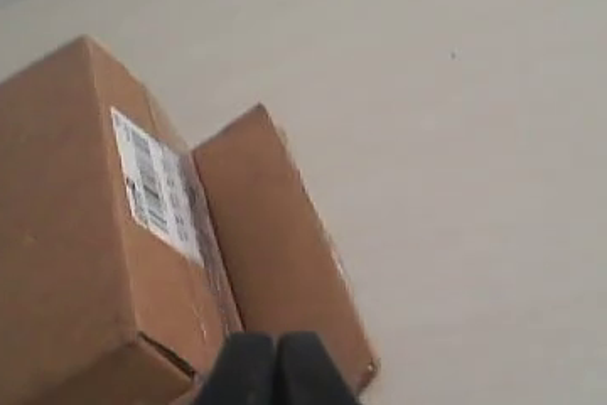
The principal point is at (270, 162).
Please determine the vector pointing from the gripper's fingertips to the white label, with components in cm along the camera axes (x right, y down, z forward).
Answer:
(-4.6, -1.6, 22.5)
